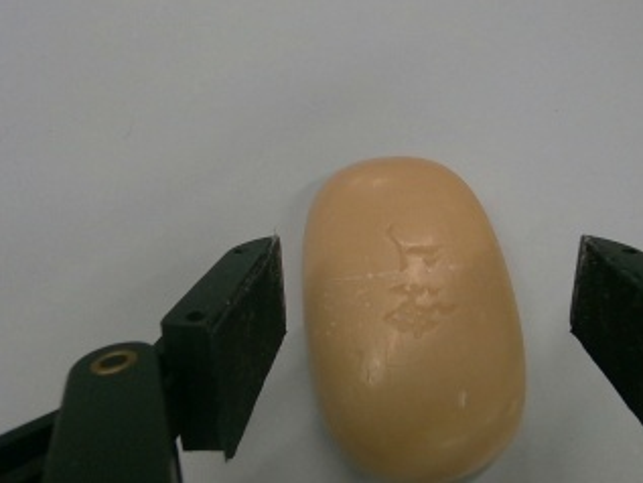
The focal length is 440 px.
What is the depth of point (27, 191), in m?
0.150
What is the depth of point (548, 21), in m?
0.199
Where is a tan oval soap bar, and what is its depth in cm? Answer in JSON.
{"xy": [412, 315], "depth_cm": 11.3}
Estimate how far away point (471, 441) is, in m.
0.104
